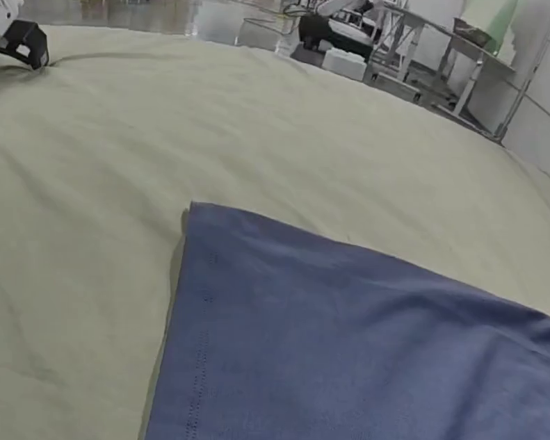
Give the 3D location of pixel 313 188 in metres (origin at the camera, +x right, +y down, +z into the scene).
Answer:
(0.033, -0.028, 0.346)

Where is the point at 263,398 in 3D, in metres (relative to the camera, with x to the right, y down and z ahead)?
(-0.003, 0.080, 0.167)

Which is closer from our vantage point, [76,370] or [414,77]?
[76,370]

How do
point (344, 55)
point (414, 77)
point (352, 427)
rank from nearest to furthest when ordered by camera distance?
point (352, 427)
point (344, 55)
point (414, 77)

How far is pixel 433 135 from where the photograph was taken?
67.1 cm

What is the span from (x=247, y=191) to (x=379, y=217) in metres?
0.119

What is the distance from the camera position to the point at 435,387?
210mm

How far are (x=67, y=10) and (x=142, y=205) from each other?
15.474 ft

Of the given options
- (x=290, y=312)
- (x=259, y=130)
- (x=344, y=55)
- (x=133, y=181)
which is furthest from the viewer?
(x=344, y=55)

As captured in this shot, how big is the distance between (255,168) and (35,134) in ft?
0.647

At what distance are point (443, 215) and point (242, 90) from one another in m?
0.294

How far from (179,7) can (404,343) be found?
5.069 meters

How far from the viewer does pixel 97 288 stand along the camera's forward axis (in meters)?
0.189

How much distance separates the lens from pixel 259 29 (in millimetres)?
4089

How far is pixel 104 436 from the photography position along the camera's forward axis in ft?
0.420

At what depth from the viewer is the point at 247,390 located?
168mm

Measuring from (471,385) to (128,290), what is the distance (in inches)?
8.53

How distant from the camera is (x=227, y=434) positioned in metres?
0.147

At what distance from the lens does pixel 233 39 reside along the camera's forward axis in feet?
11.233

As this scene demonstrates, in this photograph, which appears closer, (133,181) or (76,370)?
(76,370)

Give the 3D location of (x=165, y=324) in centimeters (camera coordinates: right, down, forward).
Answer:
(-5.4, 5.1, 18.4)

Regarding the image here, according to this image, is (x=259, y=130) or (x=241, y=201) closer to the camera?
(x=241, y=201)

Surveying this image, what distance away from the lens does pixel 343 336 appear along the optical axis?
21.6cm
